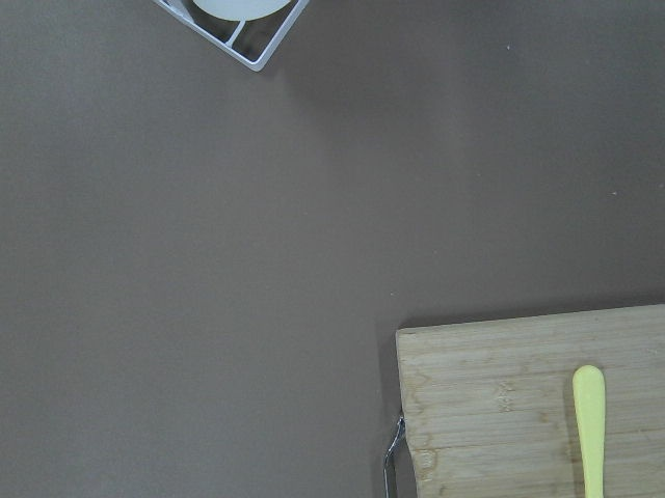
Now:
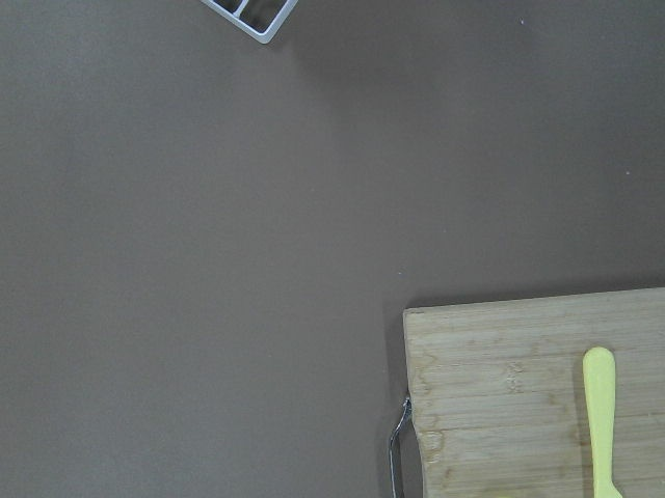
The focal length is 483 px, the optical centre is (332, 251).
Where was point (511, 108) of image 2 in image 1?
[499, 131]
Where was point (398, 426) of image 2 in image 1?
[392, 445]
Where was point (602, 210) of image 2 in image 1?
[589, 229]
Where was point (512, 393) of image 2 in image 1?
[504, 412]
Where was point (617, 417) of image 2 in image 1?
[608, 434]
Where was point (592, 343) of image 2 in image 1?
[582, 362]
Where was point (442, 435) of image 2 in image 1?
[435, 453]
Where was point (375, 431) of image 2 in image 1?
[370, 450]
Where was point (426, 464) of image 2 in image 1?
[420, 482]
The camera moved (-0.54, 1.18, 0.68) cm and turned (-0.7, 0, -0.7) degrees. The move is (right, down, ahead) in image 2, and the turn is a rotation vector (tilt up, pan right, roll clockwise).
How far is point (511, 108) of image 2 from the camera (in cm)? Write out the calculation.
In image 1: (499, 131)
Lens distortion: small
With the camera's turn undone = (499, 131) rotated by (0.7, 0, 0.7) degrees = (501, 127)
Disparity in y = 127 - 108 = 19 px
Pixels from centre = 127 - 251 = -124 px
Depth = (focal length * move down - pixels from centre * move ahead) / disparity = (483 * 1.18 - (-124) * 0.68) / 19 = (569.94 - (-84.32)) / 19 = 654.26 / 19 = 34.4 cm
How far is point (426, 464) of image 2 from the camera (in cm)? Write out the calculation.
In image 1: (420, 482)
Lens distortion: small
With the camera's turn undone = (420, 482) rotated by (0.7, 0, 0.7) degrees = (417, 476)
Disparity in y = 476 - 464 = 12 px
Pixels from centre = 476 - 251 = 225 px
Depth = (focal length * move down - pixels from centre * move ahead) / disparity = (483 * 1.18 - 225 * 0.68) / 12 = (569.94 - 153) / 12 = 416.94 / 12 = 34.7 cm
